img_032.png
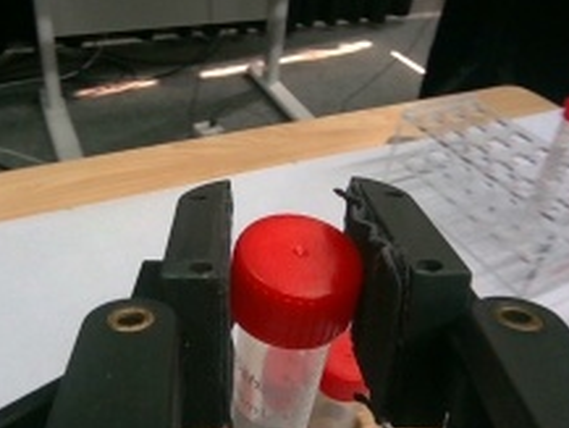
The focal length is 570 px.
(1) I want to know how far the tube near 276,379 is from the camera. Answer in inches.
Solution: 3.7 inches.
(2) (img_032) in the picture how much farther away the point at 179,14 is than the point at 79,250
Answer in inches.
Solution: 53.5 inches.
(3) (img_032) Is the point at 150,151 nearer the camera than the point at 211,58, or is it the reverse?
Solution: The point at 150,151.
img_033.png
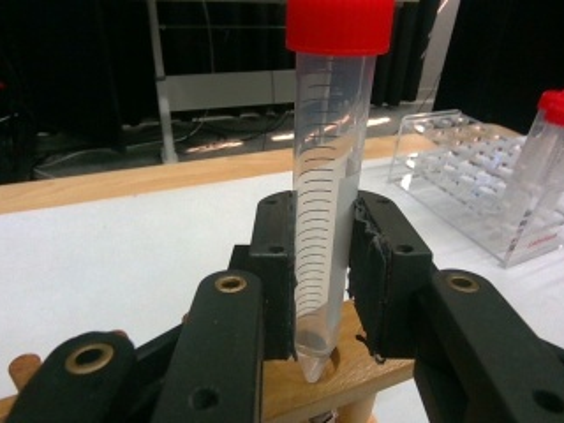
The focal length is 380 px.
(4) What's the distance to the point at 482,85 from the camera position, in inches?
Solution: 53.3 inches.
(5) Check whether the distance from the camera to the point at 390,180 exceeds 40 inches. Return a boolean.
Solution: False
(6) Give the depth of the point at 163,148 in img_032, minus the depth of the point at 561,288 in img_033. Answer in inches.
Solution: 10.1 inches.
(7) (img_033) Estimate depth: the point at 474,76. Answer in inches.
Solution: 53.7 inches.
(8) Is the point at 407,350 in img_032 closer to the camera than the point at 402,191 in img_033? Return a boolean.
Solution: True
